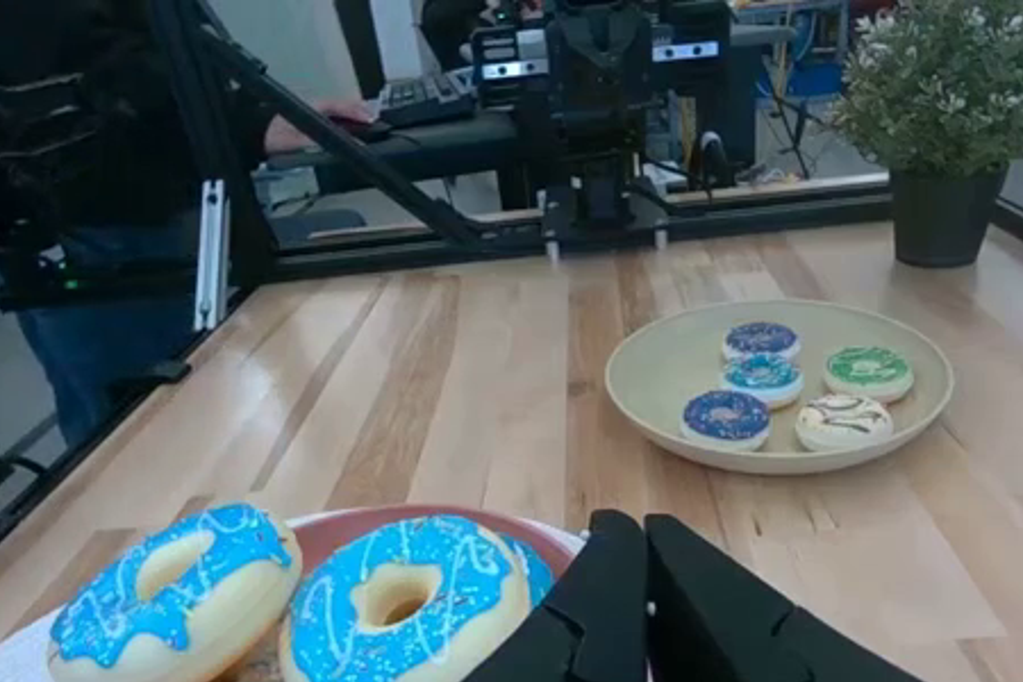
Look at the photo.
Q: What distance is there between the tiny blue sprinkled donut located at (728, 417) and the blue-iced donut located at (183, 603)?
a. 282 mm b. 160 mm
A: a.
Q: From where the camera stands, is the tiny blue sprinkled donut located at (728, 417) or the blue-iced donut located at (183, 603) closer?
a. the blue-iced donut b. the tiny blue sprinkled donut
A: a.
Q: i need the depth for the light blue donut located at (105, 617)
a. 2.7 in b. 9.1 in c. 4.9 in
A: b.
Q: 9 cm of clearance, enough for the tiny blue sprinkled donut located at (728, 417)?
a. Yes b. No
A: a.
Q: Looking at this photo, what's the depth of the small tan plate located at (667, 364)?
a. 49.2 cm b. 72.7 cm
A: a.
